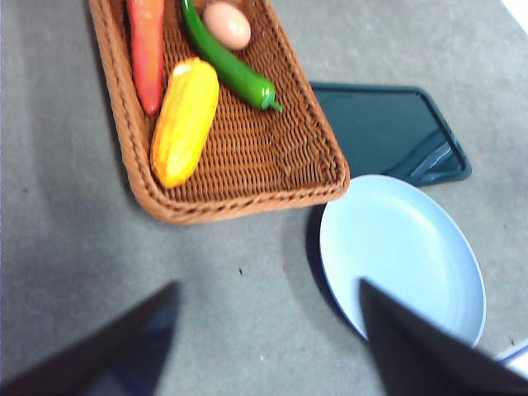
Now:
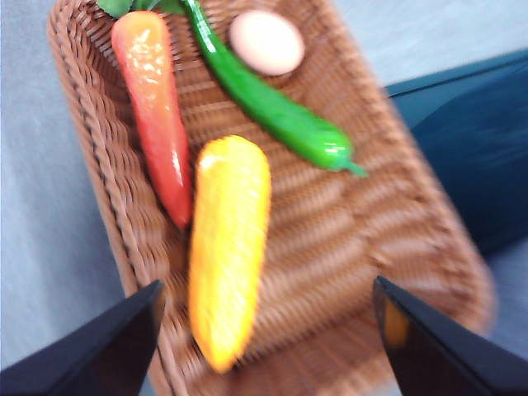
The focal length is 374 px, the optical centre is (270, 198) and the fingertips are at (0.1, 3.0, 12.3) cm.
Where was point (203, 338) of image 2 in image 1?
[161, 161]
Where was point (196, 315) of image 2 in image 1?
[159, 147]
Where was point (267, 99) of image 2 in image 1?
[224, 55]
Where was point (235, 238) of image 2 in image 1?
[192, 109]
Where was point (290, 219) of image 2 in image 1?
[229, 134]
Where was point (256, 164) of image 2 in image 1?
[213, 78]
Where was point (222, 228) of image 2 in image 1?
[184, 101]
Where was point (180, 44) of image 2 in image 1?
[167, 16]
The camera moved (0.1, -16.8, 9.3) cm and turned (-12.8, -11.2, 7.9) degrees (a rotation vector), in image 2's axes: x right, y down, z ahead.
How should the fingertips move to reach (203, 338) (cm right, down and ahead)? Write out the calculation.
In image 1: (161, 161)
Lens distortion: small
With the camera's turn undone = (161, 161) rotated by (12.8, 11.2, -7.9) degrees = (224, 87)
Shift in y = 87 - 338 = -251 px
Pixels from centre = 87 - 198 = -111 px
Depth = (focal length × move down - pixels from centre × move ahead) / shift = (374 × (-16.8) - (-111) × 9.3) / (-251) = (-6283.2 - (-1032.3)) / (-251) = -5250.9 / (-251) = 20.9 cm
Right of the camera = (x - centre x) × depth / focal length = (203 - 270) × 20.9 / 374 = -3.7 cm
Down from the camera = (y - centre y) × depth / focal length = (338 - 198) × 20.9 / 374 = 7.8 cm
Offset = (right, down, depth) - fingertips = (-3.7, 7.8, 20.9) - (0.1, 3.0, 12.3) = (-3.8, 4.8, 8.6) cm
Would closing now pinch that exact spot? no
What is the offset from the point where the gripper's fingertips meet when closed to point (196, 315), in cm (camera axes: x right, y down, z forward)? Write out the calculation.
In image 1: (159, 147)
Lens distortion: small
With the camera's turn undone = (159, 147) rotated by (12.8, 11.2, -7.9) degrees = (220, 73)
Shift in y = 73 - 315 = -242 px
Pixels from centre = 73 - 198 = -125 px
Depth = (focal length × move down - pixels from centre × move ahead) / shift = (374 × (-16.8) - (-125) × 9.3) / (-242) = (-6283.2 - (-1162.5)) / (-242) = -5120.7 / (-242) = 21.2 cm
Right of the camera = (x - centre x) × depth / focal length = (196 - 270) × 21.2 / 374 = -4.2 cm
Down from the camera = (y - centre y) × depth / focal length = (315 - 198) × 21.2 / 374 = 6.6 cm
Offset = (right, down, depth) - fingertips = (-4.2, 6.6, 21.2) - (0.1, 3.0, 12.3) = (-4.3, 3.6, 8.9) cm
Would closing now pinch that exact spot? no
